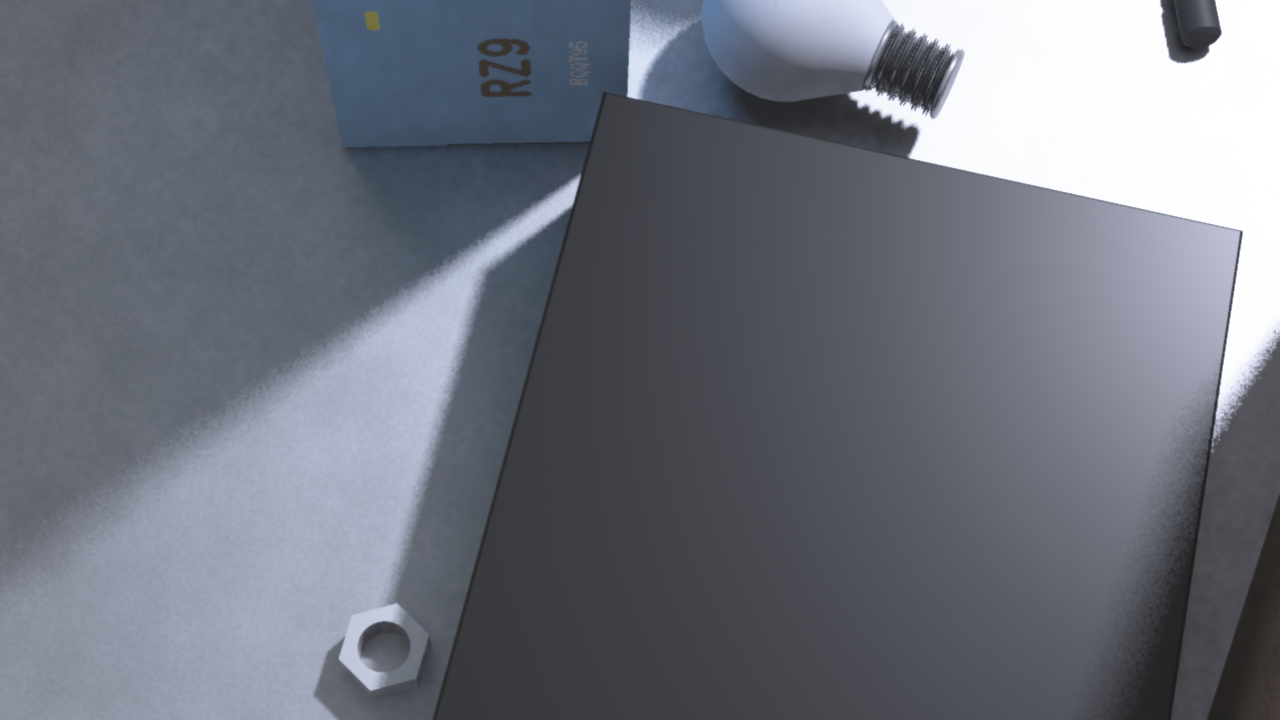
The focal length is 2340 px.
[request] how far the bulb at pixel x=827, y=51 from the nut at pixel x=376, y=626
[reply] It's about 15.3 cm.
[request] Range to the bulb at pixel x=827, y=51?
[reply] Roughly 49.8 cm from the viewpoint.
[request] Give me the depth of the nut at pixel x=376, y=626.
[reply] Its depth is about 47.1 cm.
